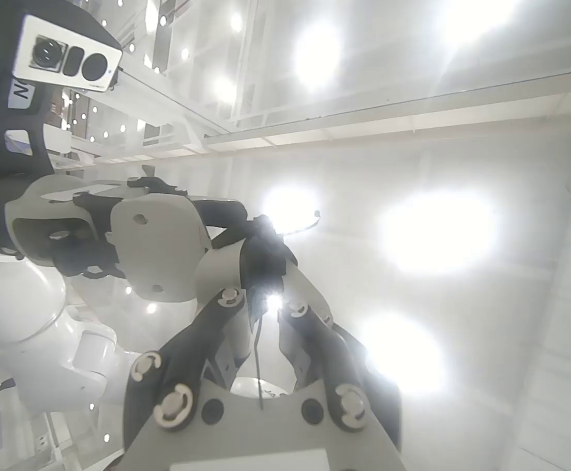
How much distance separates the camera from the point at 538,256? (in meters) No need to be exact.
3.5 metres

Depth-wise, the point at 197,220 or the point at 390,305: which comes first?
The point at 197,220

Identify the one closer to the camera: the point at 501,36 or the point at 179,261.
The point at 179,261

